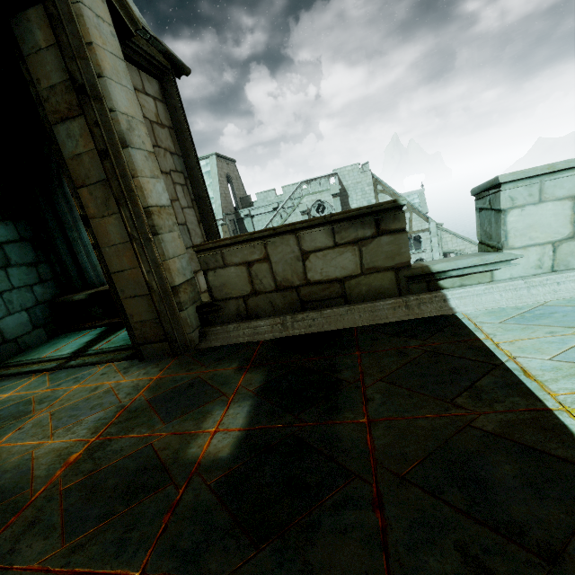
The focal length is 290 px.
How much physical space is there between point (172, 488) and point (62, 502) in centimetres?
75

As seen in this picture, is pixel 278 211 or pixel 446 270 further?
pixel 278 211

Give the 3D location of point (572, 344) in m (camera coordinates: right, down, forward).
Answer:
(2.14, 0.43, 2.15)

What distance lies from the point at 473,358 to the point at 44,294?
741 cm

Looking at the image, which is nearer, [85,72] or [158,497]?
[158,497]

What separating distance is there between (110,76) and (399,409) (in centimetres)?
419

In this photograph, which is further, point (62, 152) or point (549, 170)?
point (62, 152)

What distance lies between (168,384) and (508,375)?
2962 mm

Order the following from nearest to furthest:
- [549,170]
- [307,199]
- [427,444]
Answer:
[427,444], [549,170], [307,199]

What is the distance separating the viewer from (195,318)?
3.84m

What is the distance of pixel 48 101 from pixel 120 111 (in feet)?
2.26

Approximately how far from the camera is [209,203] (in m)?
5.91

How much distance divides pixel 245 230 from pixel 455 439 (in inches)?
1254

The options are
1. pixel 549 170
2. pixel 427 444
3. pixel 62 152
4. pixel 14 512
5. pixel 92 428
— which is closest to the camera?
pixel 427 444

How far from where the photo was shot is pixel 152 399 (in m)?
2.78

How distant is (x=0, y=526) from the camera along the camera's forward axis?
69.6 inches

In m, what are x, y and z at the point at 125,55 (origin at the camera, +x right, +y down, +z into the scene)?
(-2.40, -3.43, 4.25)

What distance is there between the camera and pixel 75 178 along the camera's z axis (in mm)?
3178

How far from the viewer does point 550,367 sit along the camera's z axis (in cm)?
198

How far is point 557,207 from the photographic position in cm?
286

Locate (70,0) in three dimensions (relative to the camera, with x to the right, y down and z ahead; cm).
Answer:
(-211, -280, 280)

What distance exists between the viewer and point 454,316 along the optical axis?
2.98m

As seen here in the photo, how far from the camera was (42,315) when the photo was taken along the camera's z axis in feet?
19.0
